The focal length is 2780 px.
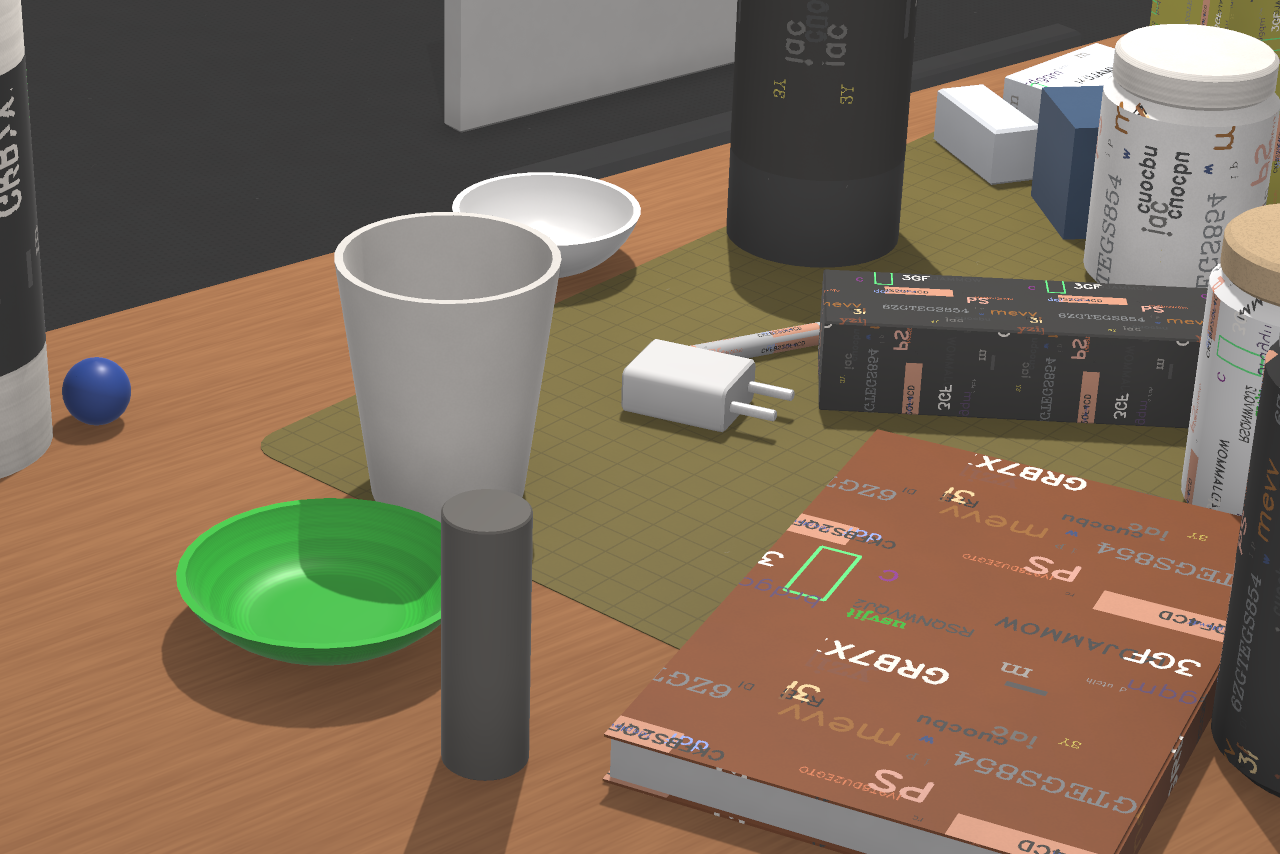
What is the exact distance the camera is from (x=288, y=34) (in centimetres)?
352.1

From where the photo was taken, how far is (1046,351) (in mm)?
1055

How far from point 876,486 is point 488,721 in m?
0.208

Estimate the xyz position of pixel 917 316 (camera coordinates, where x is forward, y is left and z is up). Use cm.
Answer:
(106.1, -10.6, 4.2)

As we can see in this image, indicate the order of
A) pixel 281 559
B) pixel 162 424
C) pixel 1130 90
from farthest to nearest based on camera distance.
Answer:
1. pixel 1130 90
2. pixel 162 424
3. pixel 281 559

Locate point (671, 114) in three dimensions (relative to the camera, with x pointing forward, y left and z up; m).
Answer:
(3.312, -0.038, 0.372)

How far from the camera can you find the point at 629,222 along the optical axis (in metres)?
1.167

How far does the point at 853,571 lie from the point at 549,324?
0.455 feet

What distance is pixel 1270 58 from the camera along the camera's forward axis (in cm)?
113.5

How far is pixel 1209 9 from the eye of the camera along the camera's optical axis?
1.204m

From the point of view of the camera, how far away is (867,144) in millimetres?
1171

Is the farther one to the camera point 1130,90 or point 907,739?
point 1130,90

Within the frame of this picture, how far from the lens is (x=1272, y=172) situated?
1236 millimetres

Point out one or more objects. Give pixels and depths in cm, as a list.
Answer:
- bowl (317, 580): 93.9 cm

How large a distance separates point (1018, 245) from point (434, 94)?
7.186 ft

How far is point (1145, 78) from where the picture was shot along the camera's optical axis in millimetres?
1124

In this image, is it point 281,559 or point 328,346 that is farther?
point 328,346

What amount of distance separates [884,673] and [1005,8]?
2928mm
